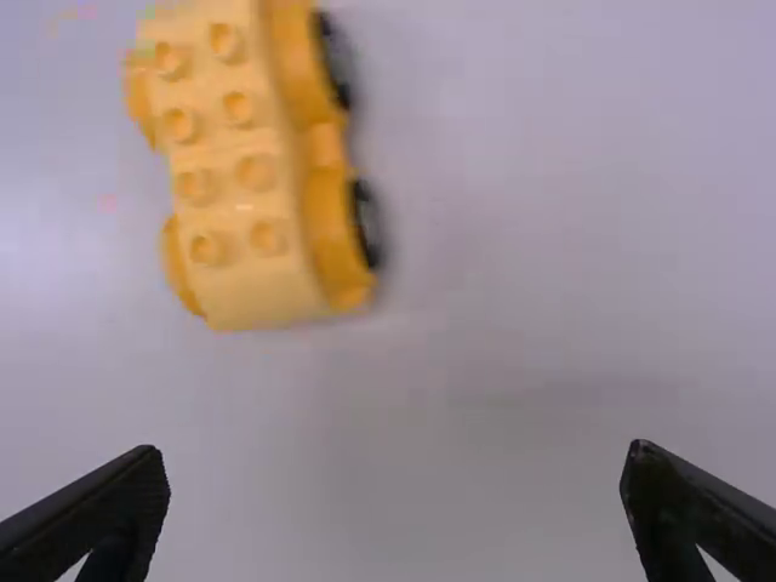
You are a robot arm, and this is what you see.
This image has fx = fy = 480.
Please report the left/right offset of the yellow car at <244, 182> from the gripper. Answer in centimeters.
It's 3.7 centimeters left.

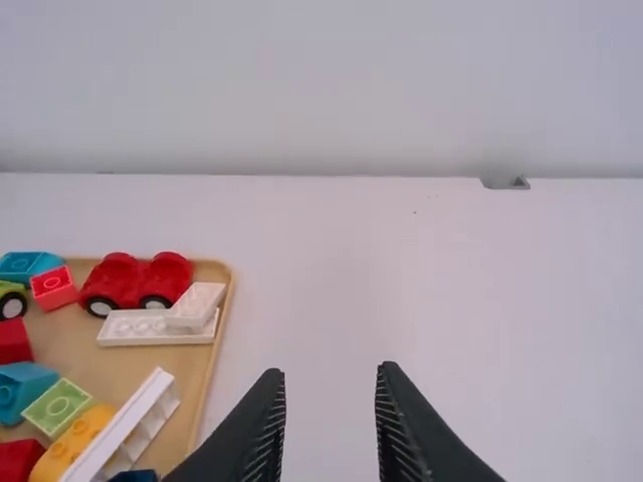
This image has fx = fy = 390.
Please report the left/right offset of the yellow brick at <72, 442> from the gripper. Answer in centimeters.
It's 16.9 centimeters left.

